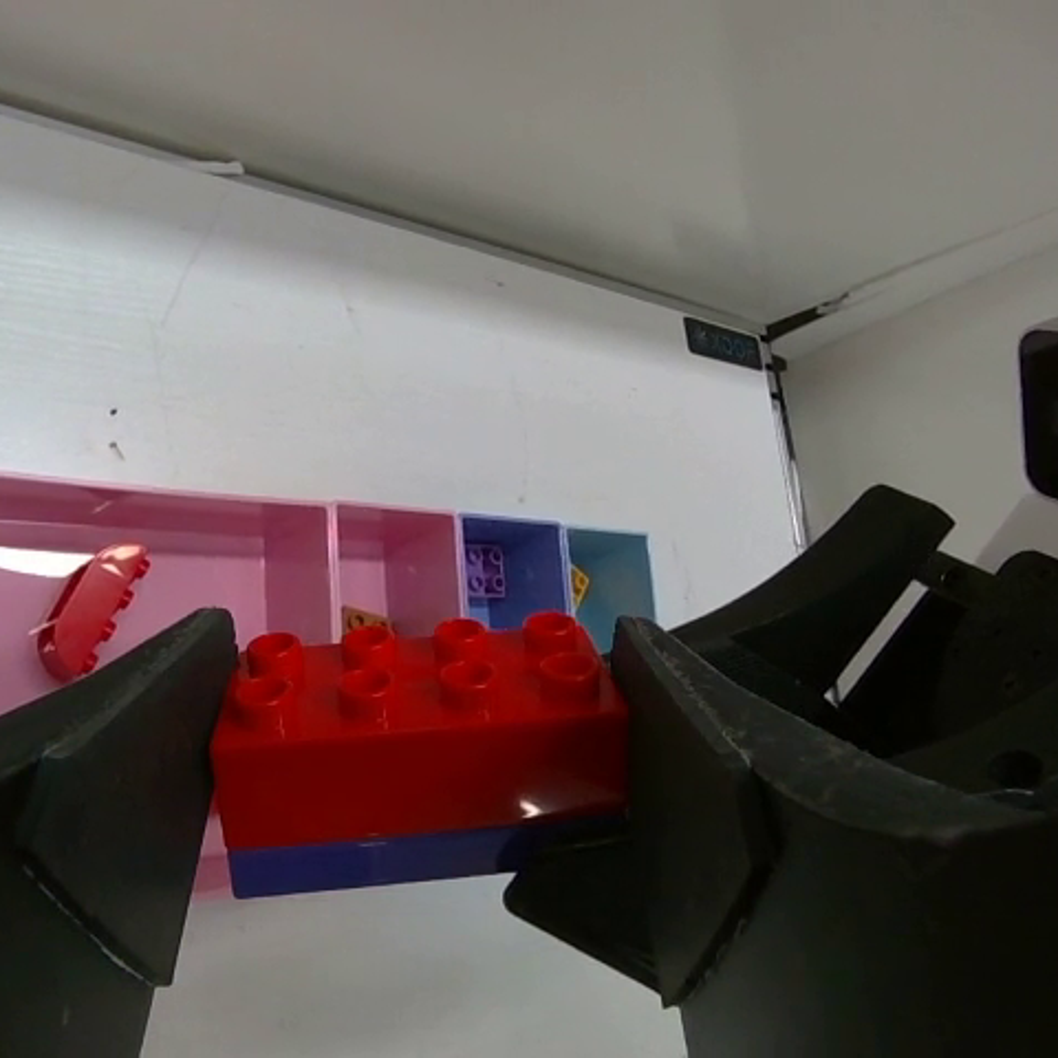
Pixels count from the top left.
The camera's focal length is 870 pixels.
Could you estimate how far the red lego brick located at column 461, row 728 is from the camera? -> About 12.8 cm.
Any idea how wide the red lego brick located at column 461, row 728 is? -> About 3.2 cm.
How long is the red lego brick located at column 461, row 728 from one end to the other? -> About 6.2 cm.
